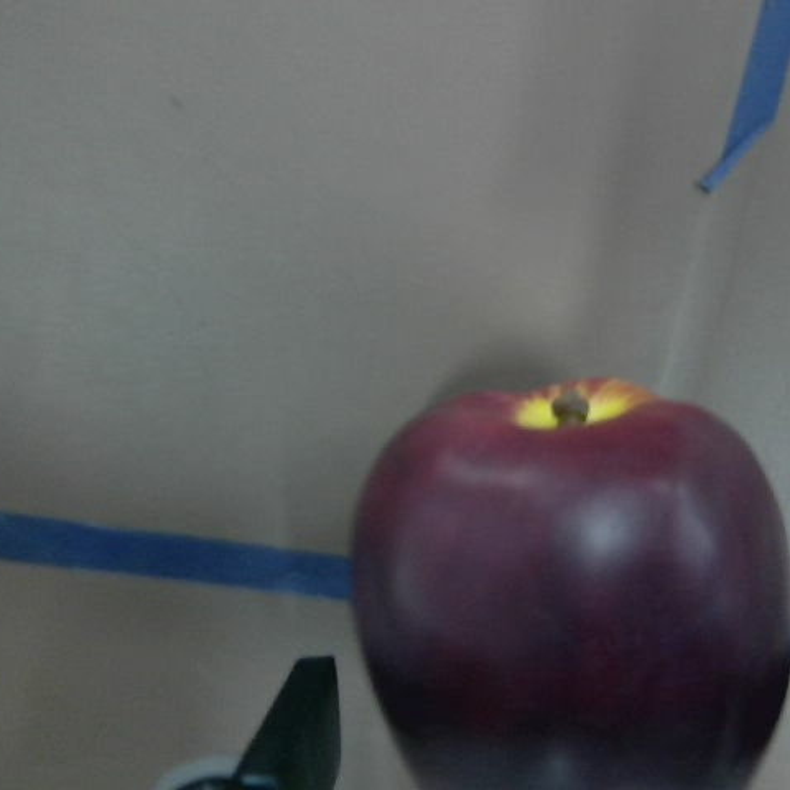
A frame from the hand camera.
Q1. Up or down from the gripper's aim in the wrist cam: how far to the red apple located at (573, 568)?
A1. Jog 3.2 cm up.

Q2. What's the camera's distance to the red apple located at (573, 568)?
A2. Close to 12.8 cm.

